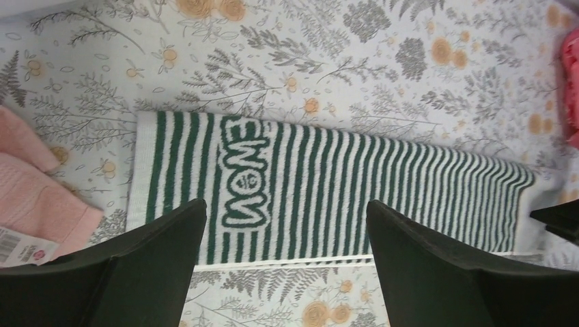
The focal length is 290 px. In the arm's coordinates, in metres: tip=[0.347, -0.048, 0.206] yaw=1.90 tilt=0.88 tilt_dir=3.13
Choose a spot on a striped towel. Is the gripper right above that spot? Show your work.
Striped towel: at (286, 178)
Spot straight below the gripper: (222, 174)
Offset right in the image ~ 0.078 m
Offset up in the image ~ -0.008 m
Image right, in the arm's axes = (cos(yaw), sin(yaw)) = (cos(1.90), sin(1.90)) = (-0.323, 0.946)
Image up, in the arm's axes = (-sin(yaw), cos(yaw)) = (-0.946, -0.323)
Move = offset right * image right + offset up * image up = 0.078 * (-0.323, 0.946) + (-0.008) * (-0.946, -0.323) = (-0.018, 0.076) m
Target = tip + move = (0.347, -0.048) + (-0.018, 0.076) = (0.329, 0.028) m
Length of the move = sqrt((-0.018)**2 + 0.076**2) = 0.078 m
Lined up (within 0.02 m)? 0.078 >= 0.02, so no
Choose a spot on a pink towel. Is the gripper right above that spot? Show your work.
Pink towel: at (43, 212)
Spot straight below the gripper: (222, 174)
Offset right in the image ~ -0.165 m
Offset up in the image ~ -0.030 m
Image right, in the arm's axes = (cos(yaw), sin(yaw)) = (cos(1.90), sin(1.90)) = (-0.323, 0.946)
Image up, in the arm's axes = (-sin(yaw), cos(yaw)) = (-0.946, -0.323)
Move = offset right * image right + offset up * image up = -0.165 * (-0.323, 0.946) + (-0.030) * (-0.946, -0.323) = (0.082, -0.146) m
Target = tip + move = (0.347, -0.048) + (0.082, -0.146) = (0.429, -0.194) m
Length of the move = sqrt(0.082**2 + (-0.146)**2) = 0.167 m
Lined up (within 0.02 m)? 0.167 >= 0.02, so no
